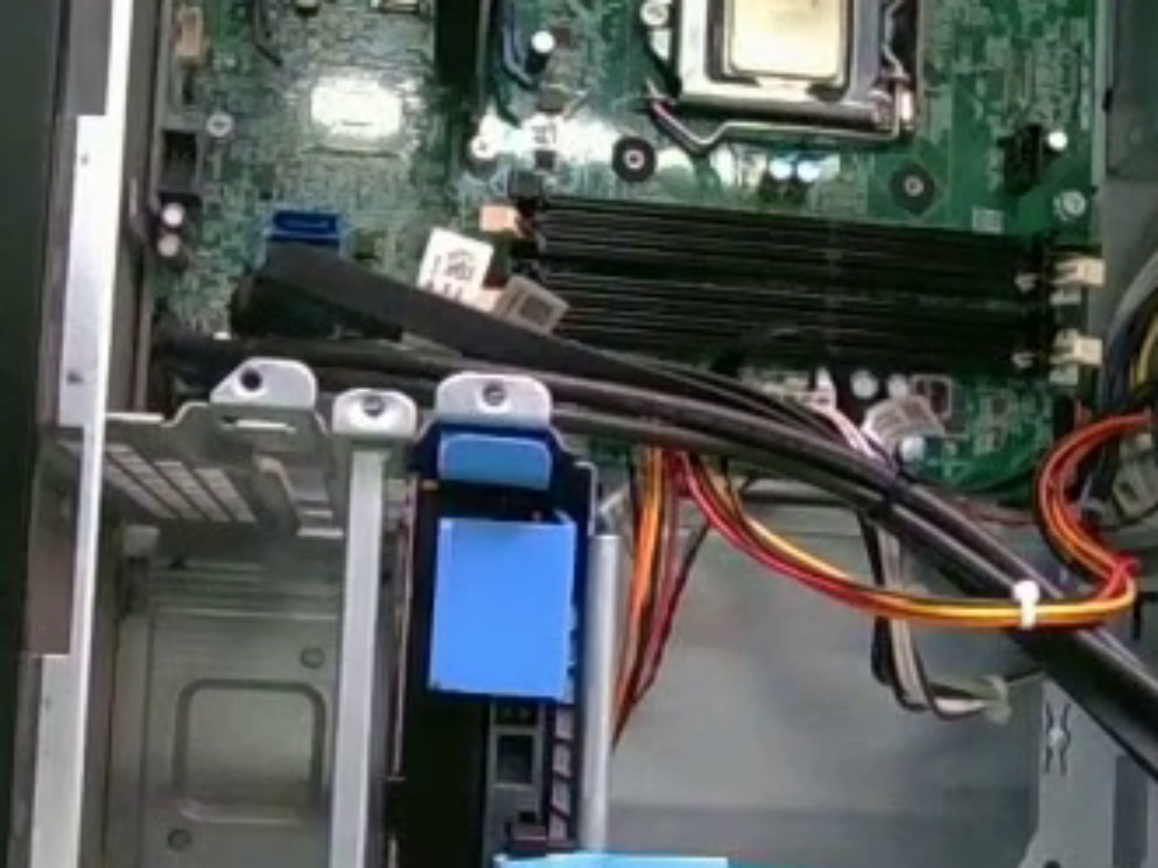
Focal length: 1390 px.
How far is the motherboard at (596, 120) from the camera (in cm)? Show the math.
Physical size: about 24.4 cm
Opposite edges: (165, 111), (1092, 132)
Apparent size = sqrt((1092 - 165)^2 + (132 - 111)^2) = 927 px
Depth = focal length * physical size / apparent size = 1390 * 24.4 / 927 = 36.6 cm
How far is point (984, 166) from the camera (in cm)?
36.6
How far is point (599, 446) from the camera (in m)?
0.296
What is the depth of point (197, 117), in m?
0.345
